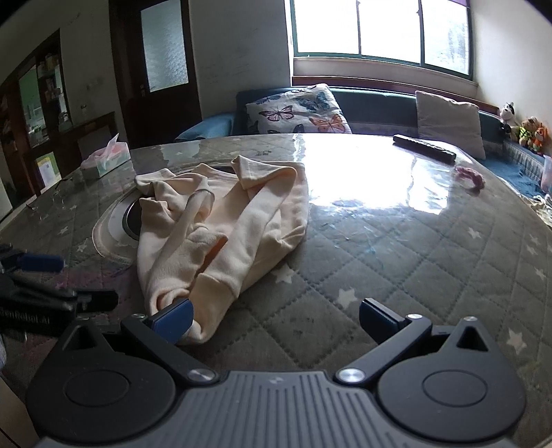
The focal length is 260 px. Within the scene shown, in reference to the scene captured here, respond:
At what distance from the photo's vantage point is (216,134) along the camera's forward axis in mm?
1398

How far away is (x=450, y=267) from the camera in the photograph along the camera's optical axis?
206 millimetres

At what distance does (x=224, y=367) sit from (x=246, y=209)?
15.4cm

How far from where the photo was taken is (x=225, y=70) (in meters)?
1.695

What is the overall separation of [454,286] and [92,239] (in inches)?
16.94

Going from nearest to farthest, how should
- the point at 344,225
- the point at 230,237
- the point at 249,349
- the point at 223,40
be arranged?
1. the point at 249,349
2. the point at 230,237
3. the point at 344,225
4. the point at 223,40

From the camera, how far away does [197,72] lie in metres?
1.719

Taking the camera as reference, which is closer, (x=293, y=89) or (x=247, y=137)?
(x=247, y=137)

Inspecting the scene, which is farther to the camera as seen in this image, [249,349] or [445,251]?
[445,251]

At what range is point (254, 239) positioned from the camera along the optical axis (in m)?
0.218

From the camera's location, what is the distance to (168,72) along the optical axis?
78.15 inches

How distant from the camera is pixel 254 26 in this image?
145.9 centimetres

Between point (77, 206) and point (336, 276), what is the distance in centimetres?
48.6

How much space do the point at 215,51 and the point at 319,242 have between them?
82.26 inches

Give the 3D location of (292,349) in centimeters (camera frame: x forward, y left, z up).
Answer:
(16.2, -1.0, -7.5)

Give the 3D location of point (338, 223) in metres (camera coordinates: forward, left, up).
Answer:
(0.278, -0.068, 0.017)

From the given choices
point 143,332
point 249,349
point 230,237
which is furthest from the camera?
point 230,237

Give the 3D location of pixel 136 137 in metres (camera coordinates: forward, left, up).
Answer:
(2.163, 1.428, 1.028)

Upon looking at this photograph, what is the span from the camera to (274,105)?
4.951 ft

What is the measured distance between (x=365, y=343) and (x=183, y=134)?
1.446 meters

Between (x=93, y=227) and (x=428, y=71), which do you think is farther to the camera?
(x=428, y=71)

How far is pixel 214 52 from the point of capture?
1.604 metres

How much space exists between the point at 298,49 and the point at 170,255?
8.949 ft
